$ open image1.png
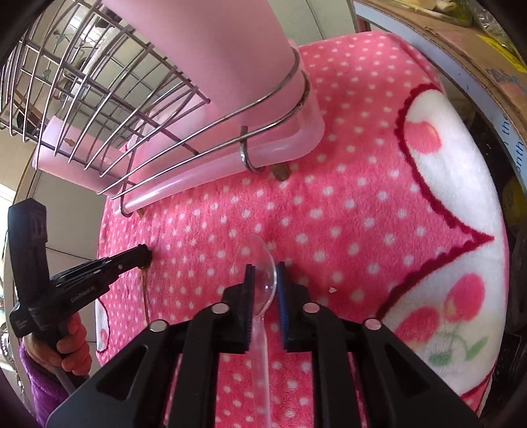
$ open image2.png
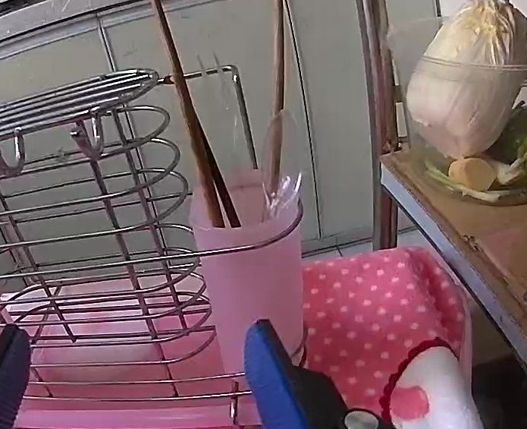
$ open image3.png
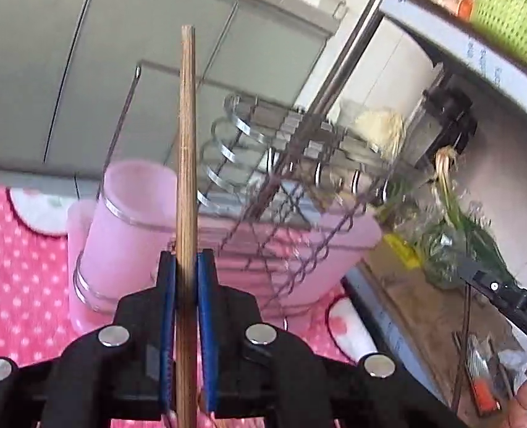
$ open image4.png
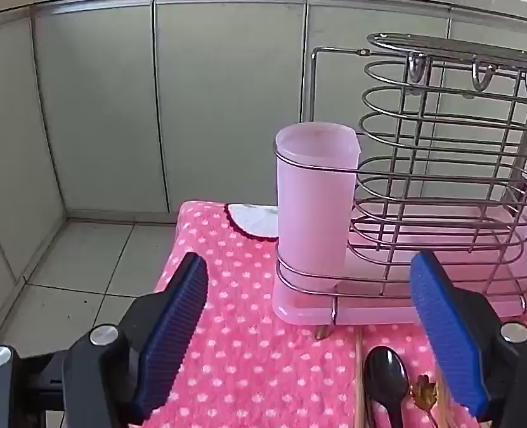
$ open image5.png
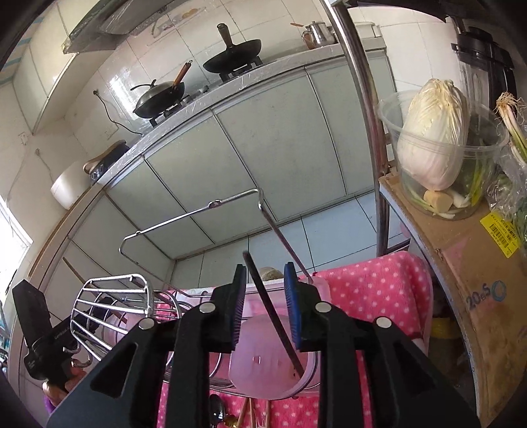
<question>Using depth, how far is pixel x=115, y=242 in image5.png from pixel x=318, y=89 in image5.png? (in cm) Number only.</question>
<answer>121.5</answer>
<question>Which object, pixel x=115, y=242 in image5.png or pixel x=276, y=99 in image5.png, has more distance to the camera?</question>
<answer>pixel x=115, y=242 in image5.png</answer>
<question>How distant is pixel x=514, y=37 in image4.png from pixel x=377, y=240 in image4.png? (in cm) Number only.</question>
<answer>99.3</answer>
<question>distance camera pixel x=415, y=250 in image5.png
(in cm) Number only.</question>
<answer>28.7</answer>
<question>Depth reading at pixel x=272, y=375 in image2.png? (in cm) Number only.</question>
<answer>10.4</answer>
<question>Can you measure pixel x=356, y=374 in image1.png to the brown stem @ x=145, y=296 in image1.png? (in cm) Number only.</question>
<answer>21.1</answer>
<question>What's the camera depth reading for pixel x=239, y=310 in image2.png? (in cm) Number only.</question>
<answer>25.2</answer>
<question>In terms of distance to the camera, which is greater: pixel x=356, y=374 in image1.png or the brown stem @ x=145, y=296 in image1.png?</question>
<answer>brown stem @ x=145, y=296 in image1.png</answer>
